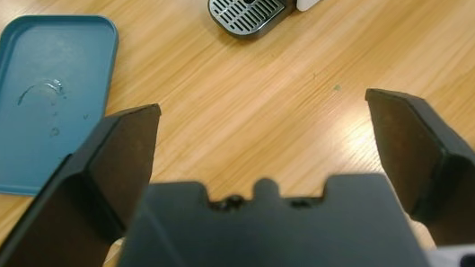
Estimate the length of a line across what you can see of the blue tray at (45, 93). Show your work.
Actual size ≈ 24.2 cm
Edges: (16, 194), (69, 15)
Size in pixels = √((69 - 16)² + (194 - 15)²) = 187 px
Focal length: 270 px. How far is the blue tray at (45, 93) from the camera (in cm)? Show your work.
Depth = focal length × actual size / size in pixels = 270 × 24.2 / 187 = 34.9 cm
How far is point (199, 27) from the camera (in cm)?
36.3
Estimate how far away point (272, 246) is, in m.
0.044
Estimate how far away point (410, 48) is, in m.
0.342
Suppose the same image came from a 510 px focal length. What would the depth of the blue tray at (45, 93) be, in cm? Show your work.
Depth = focal length × actual size / size in pixels = 510 × 24.2 / 187 = 66.0 cm
